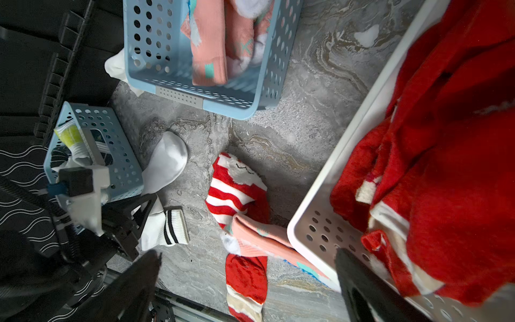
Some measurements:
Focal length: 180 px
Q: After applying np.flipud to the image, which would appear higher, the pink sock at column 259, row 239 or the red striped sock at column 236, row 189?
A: the pink sock
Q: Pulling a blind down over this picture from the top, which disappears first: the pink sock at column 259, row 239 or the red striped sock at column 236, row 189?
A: the red striped sock
